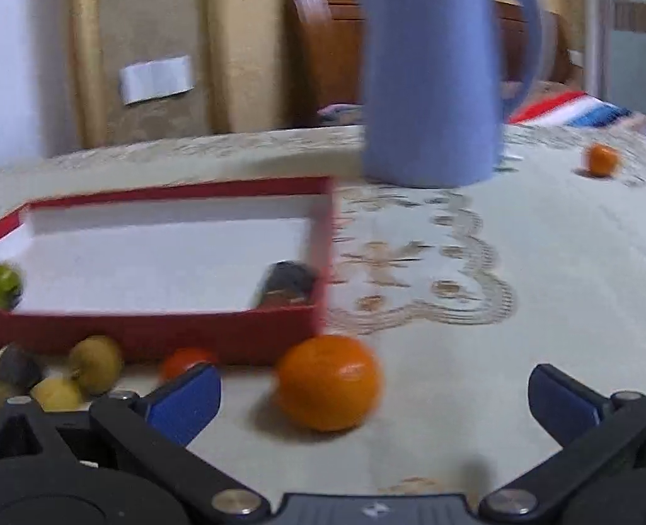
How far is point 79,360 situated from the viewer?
0.679 feet

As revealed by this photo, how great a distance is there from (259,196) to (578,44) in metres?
2.85

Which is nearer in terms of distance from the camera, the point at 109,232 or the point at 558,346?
the point at 558,346

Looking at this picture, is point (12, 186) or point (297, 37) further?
point (297, 37)

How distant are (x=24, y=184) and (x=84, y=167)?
0.10 m

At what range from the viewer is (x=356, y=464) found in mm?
167

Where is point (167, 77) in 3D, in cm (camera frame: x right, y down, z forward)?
(-39.4, -45.3, 106.1)

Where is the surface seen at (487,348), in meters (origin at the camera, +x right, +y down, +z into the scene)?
(0.081, 0.043, 0.221)

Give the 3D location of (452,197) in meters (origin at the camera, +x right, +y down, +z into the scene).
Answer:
(0.117, -0.060, 0.416)

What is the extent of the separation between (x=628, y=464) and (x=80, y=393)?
0.23 metres

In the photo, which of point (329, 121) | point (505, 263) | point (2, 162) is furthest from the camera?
point (329, 121)

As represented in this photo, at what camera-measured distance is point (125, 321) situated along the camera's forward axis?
0.22 m

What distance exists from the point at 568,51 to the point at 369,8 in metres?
2.34

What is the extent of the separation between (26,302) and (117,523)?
31.4 centimetres

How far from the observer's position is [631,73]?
8.891 ft

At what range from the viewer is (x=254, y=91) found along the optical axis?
1.27m

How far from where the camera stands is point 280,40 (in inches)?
49.89

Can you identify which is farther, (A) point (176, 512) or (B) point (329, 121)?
(B) point (329, 121)

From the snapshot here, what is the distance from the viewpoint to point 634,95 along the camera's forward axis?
2.76 metres

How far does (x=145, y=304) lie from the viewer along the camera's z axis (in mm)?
285

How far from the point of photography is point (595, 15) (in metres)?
2.56

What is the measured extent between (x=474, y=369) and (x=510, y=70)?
6.597 feet

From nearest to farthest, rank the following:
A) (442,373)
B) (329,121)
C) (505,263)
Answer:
1. (442,373)
2. (505,263)
3. (329,121)
